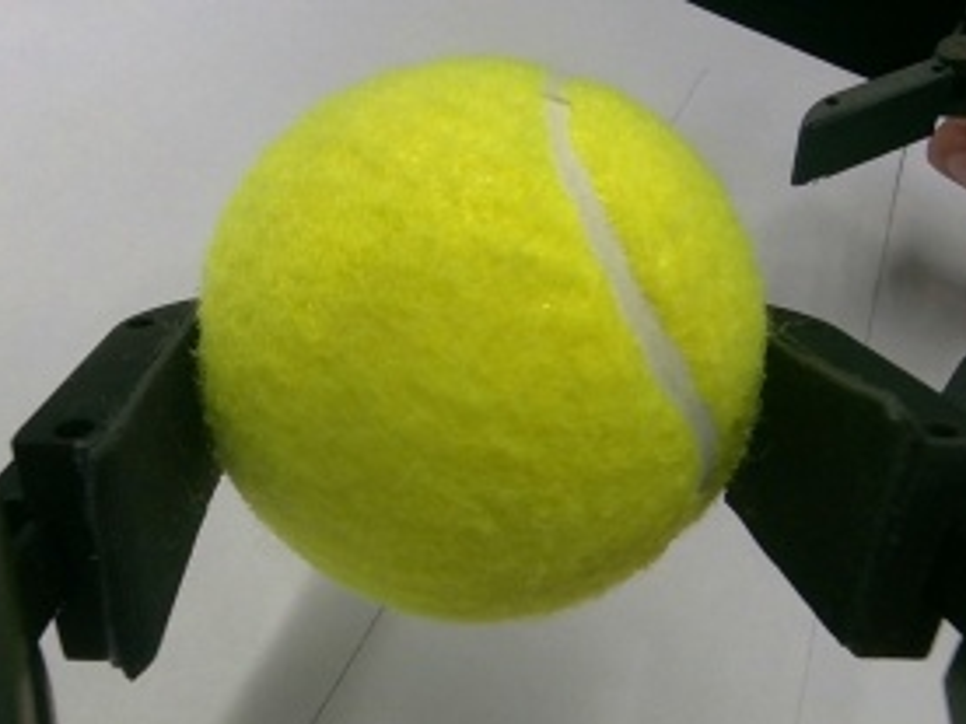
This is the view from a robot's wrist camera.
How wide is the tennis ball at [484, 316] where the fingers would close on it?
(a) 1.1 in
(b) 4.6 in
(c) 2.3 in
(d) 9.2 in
c

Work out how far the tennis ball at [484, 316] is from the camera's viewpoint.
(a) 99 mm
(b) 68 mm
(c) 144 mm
b

